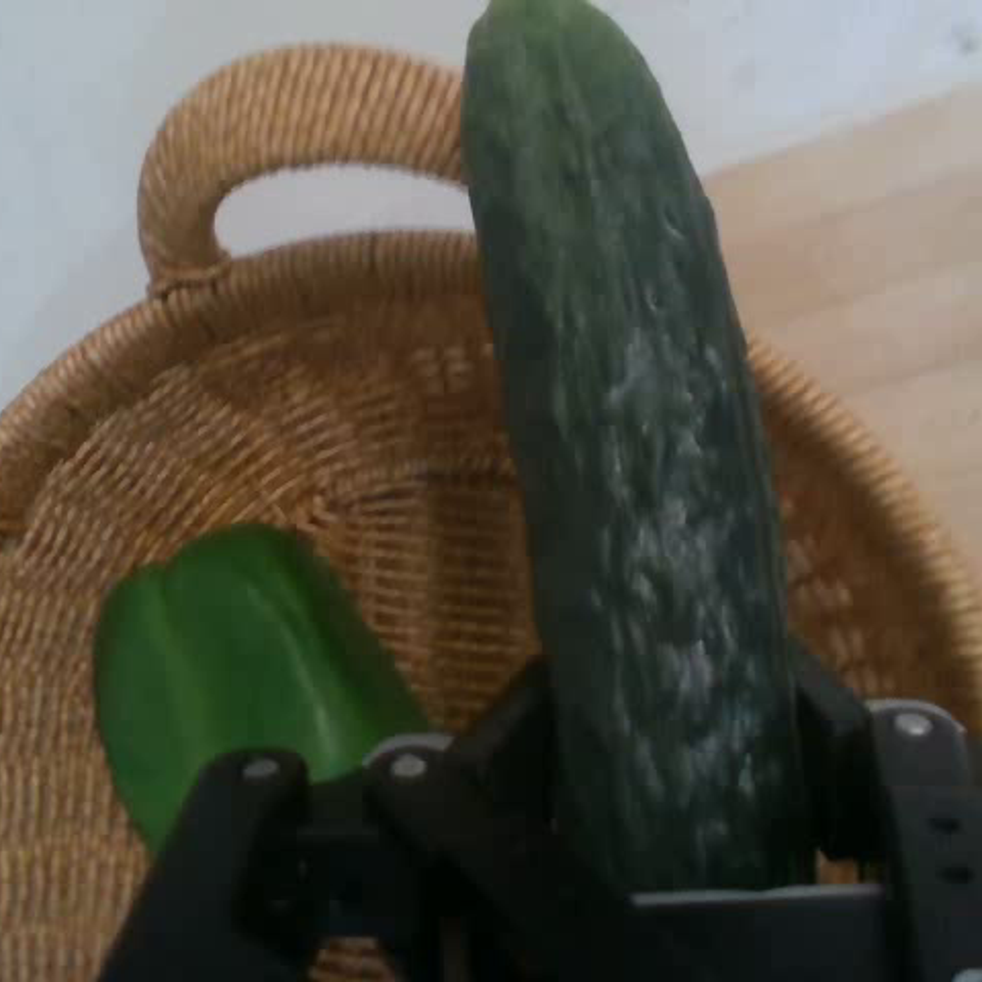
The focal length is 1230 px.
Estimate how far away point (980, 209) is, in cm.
30.8
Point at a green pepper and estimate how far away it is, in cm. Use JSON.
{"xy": [246, 663], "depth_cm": 28.5}
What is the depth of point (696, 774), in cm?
14.2
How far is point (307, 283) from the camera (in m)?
0.293
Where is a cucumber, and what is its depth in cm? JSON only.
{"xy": [643, 471], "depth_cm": 14.6}
